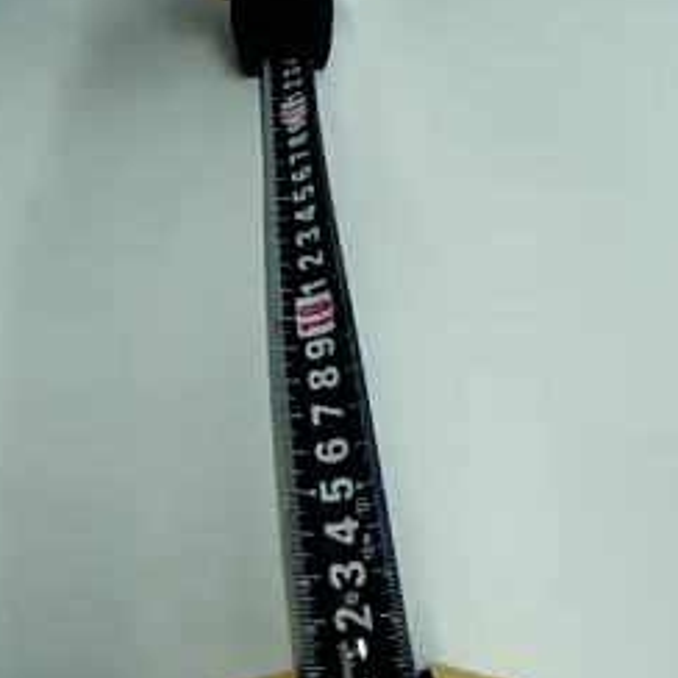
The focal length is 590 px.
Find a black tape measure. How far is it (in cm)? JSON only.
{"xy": [354, 657], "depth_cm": 11.2}
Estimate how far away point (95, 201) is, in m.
0.197
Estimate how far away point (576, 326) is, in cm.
16.9
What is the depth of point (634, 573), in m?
0.136
